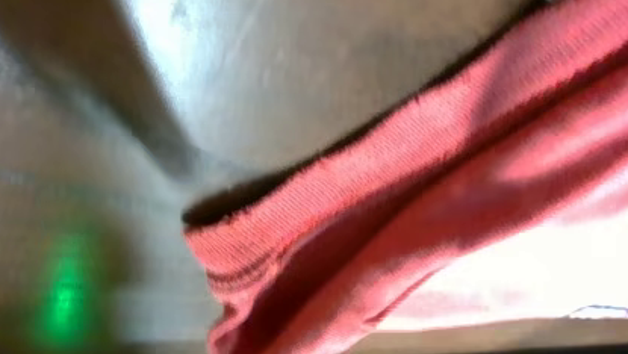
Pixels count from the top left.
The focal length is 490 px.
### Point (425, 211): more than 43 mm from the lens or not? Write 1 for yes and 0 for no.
1

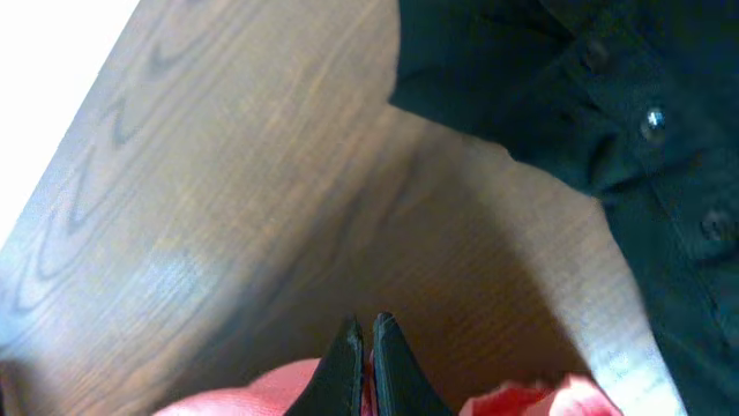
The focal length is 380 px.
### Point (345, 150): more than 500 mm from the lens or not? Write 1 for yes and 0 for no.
0

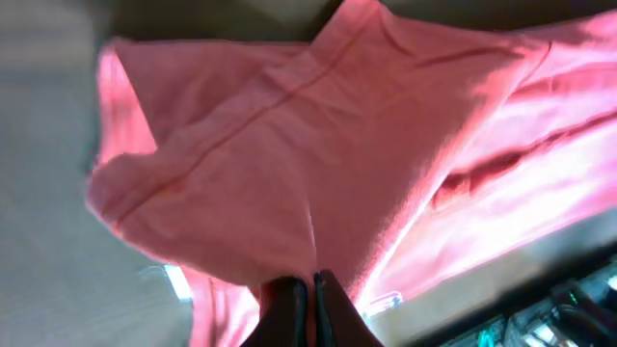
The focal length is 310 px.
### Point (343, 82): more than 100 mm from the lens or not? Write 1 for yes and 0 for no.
1

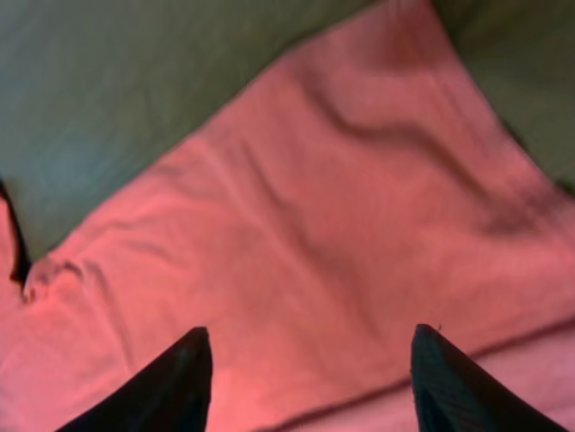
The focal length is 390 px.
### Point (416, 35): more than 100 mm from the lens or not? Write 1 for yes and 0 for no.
1

